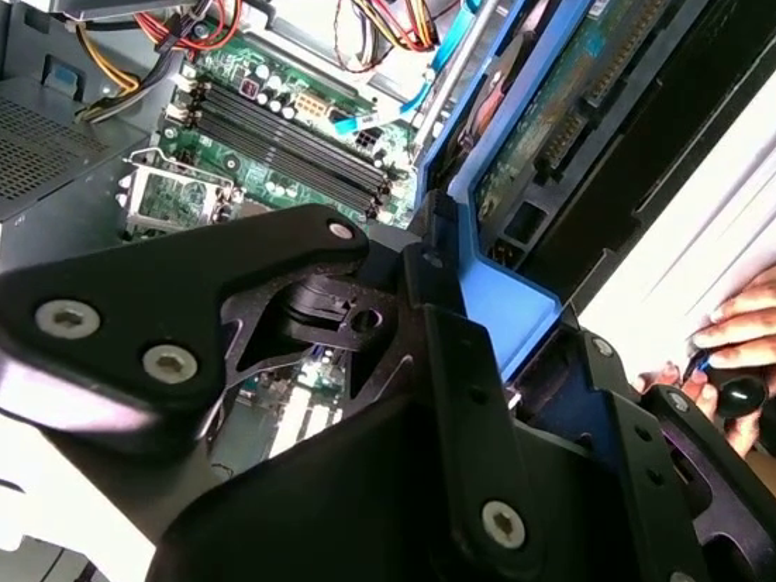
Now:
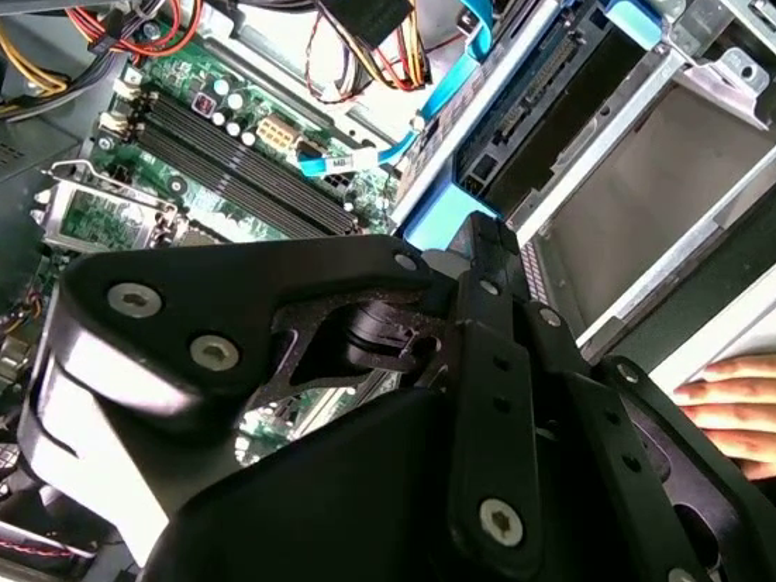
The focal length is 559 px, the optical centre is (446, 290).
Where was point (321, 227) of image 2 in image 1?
[357, 185]
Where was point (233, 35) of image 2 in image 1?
[267, 27]
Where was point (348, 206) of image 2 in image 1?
[378, 163]
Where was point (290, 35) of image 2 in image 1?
[315, 20]
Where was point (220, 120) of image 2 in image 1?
[263, 100]
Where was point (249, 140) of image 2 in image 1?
[289, 114]
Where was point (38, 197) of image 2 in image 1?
[122, 183]
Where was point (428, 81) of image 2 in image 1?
[436, 42]
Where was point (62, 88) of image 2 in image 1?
[135, 86]
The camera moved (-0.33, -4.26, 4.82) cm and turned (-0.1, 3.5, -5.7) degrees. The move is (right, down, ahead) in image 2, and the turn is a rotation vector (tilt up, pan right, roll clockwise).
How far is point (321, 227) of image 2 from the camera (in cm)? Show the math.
Same point in image 1: (357, 185)
Lens distortion: small
With the camera's turn undone = (357, 185) rotated by (0.1, -3.5, 5.7) degrees = (333, 173)
Parallax in y = 173 - 227 = -54 px
Pixels from centre = 173 - 290 = -117 px
Depth = (focal length × move down - pixels from centre × move ahead) / parallax = (559 × (-4.26) - (-117) × 4.82) / (-54) = (-2381.34 - (-563.94)) / (-54) = -1817.4 / (-54) = 33.7 cm
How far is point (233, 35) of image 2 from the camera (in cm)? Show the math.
Same point in image 1: (267, 27)
Lens distortion: small
With the camera's turn undone = (267, 27) rotated by (0.1, -3.5, 5.7) degrees = (256, 2)
Parallax in y = 2 - 35 = -33 px
Pixels from centre = 2 - 290 = -288 px
Depth = (focal length × move down - pixels from centre × move ahead) / parallax = (559 × (-4.26) - (-288) × 4.82) / (-33) = (-2381.34 - (-1388.16)) / (-33) = -993.18 / (-33) = 30.1 cm
